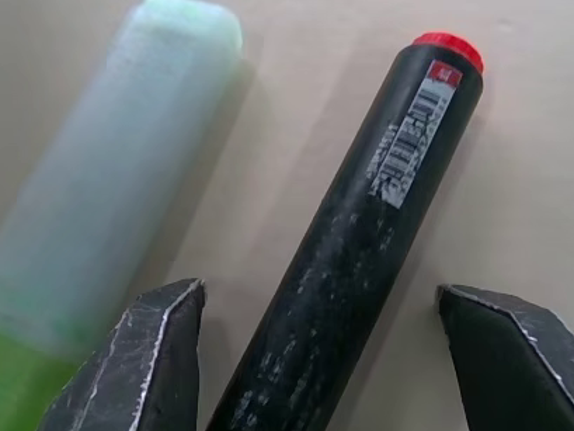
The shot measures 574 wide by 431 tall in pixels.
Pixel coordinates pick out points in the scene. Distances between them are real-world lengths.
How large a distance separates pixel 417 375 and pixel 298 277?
30 millimetres

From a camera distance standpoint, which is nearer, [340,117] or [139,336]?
[139,336]

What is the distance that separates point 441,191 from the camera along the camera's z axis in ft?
0.367

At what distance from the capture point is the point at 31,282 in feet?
0.310

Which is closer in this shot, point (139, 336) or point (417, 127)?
point (139, 336)

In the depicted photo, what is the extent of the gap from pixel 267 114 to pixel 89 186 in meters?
0.041

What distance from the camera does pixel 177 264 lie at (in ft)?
0.365

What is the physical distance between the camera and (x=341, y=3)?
128 mm

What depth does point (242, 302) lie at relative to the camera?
0.354 ft

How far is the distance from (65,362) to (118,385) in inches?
1.42

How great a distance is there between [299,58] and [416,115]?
0.115 feet

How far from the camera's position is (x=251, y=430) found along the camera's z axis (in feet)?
0.273

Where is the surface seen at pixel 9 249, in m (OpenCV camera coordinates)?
(-0.050, 0.006, 0.098)

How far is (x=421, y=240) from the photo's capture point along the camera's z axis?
110 mm

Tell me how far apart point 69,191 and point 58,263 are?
13 millimetres

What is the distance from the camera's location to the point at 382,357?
0.103 meters

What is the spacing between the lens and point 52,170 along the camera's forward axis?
0.103 meters

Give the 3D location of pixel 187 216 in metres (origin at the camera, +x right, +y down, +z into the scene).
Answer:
(-0.020, 0.000, 0.114)

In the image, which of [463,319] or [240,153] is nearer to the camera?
[463,319]

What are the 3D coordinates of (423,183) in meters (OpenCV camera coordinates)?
(0.024, -0.006, 0.100)

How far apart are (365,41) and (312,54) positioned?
0.012 m
